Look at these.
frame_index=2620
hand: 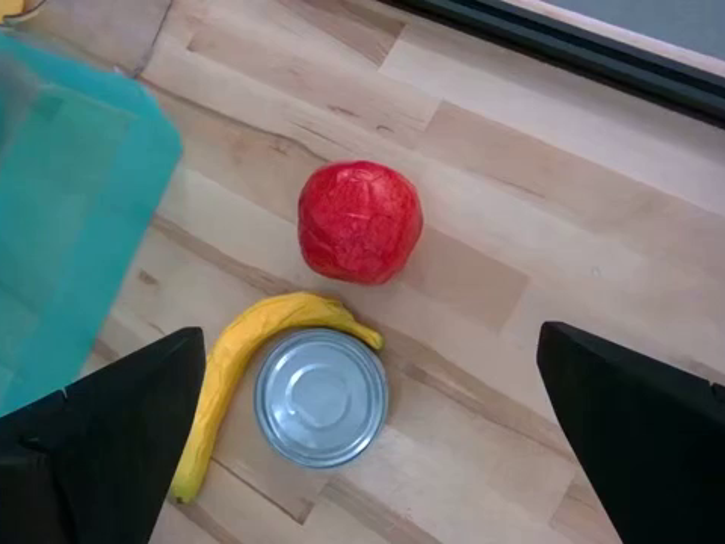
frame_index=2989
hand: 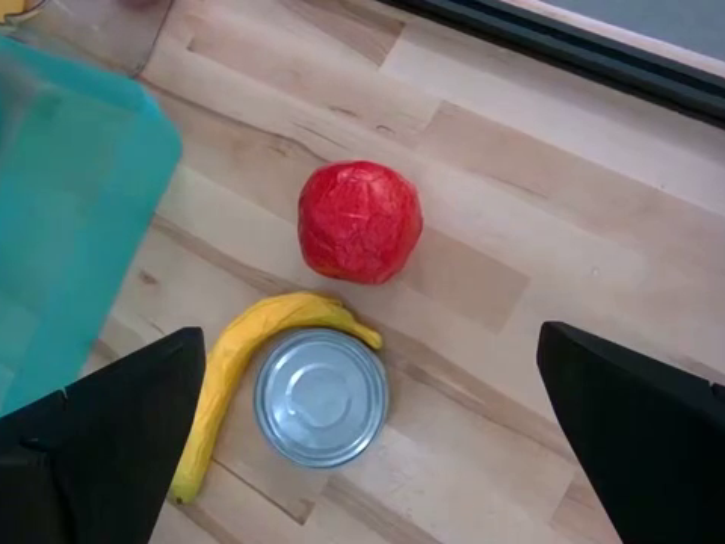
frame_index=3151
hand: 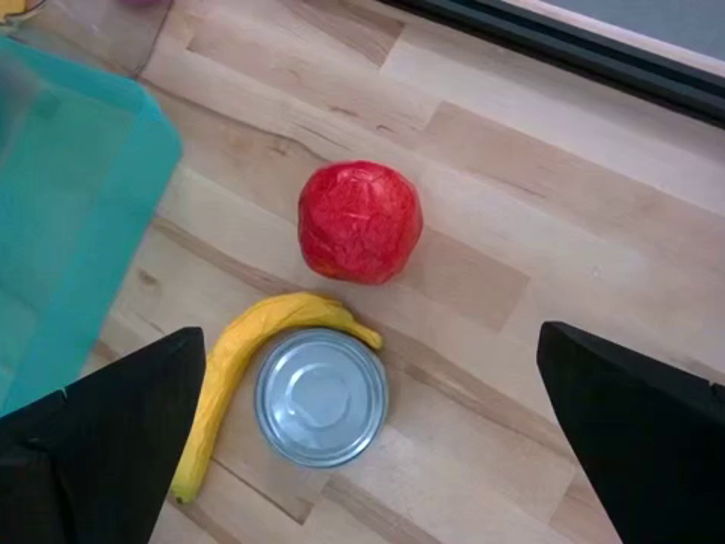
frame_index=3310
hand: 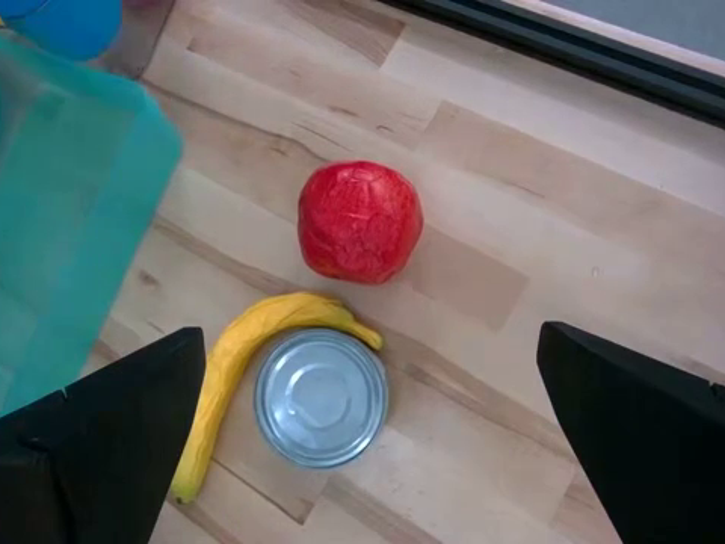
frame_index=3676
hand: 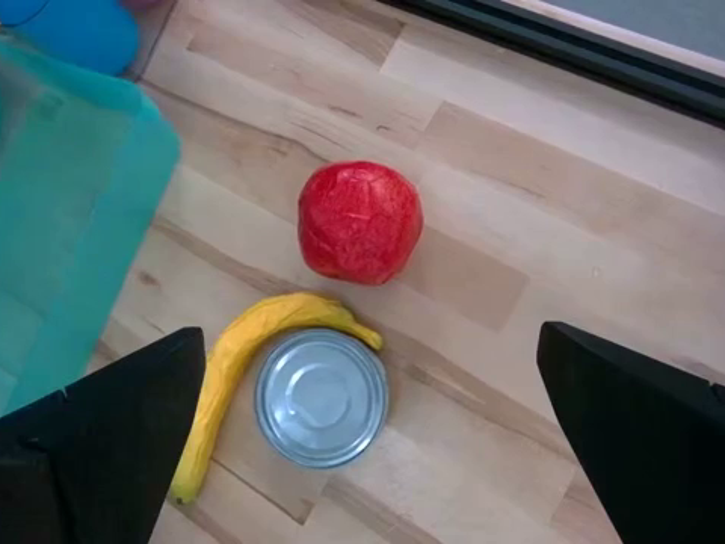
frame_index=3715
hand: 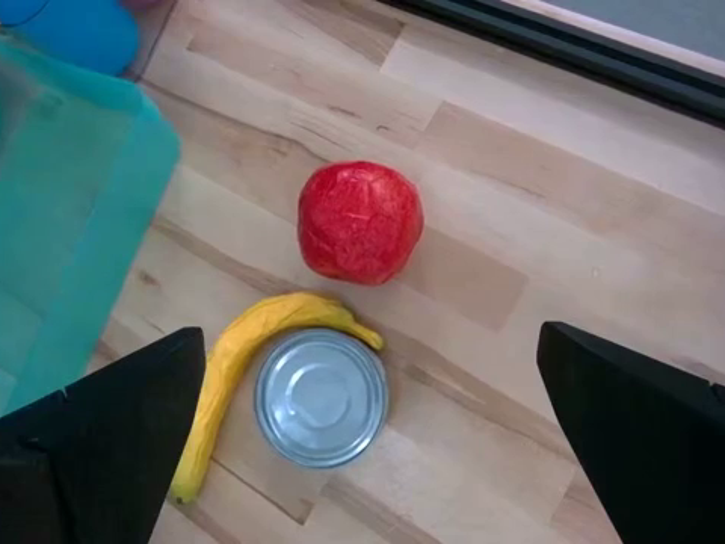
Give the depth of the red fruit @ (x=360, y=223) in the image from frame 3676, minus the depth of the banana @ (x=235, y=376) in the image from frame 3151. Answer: -5.4 cm
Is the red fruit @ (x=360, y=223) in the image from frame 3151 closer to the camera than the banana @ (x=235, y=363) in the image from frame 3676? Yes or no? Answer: yes
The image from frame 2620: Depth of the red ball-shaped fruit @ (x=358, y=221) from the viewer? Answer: 27.6 cm
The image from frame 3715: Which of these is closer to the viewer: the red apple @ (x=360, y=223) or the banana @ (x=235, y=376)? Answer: the red apple
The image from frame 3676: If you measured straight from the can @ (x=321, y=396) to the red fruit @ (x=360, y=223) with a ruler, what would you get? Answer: 11.4 cm
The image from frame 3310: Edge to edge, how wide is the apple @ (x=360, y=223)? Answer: 7.4 cm
